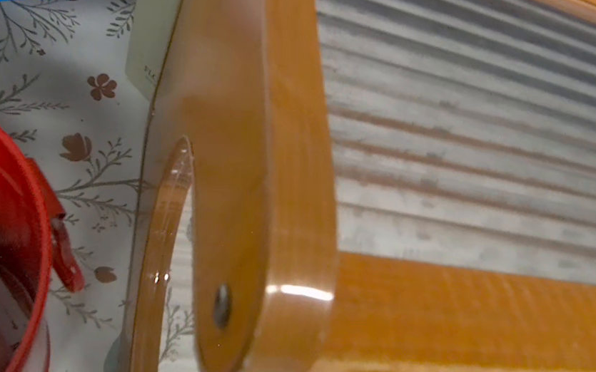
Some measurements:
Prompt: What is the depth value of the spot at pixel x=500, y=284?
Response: ~9.9 centimeters

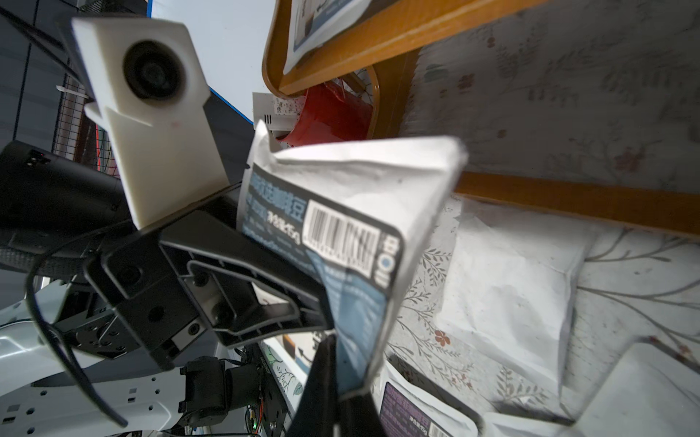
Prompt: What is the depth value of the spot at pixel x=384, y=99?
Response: ~29.1 centimeters

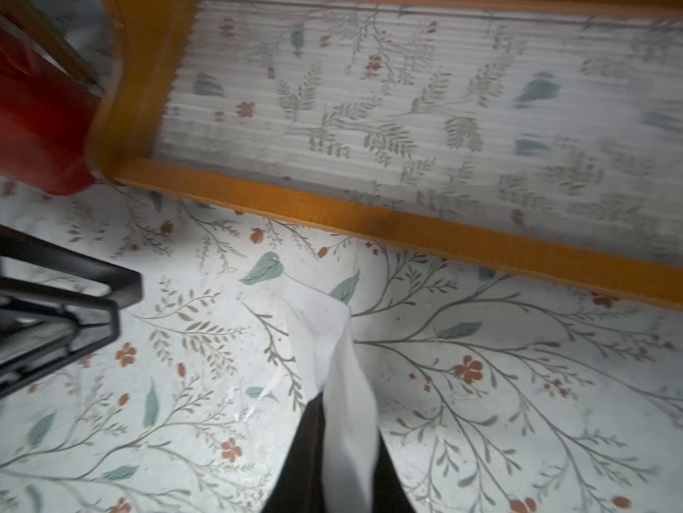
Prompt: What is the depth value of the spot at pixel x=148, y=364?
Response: ~21.3 centimeters

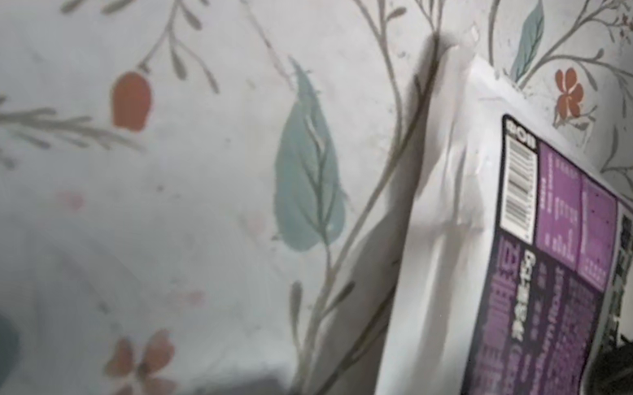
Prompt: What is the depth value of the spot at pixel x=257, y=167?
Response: ~10.4 centimeters

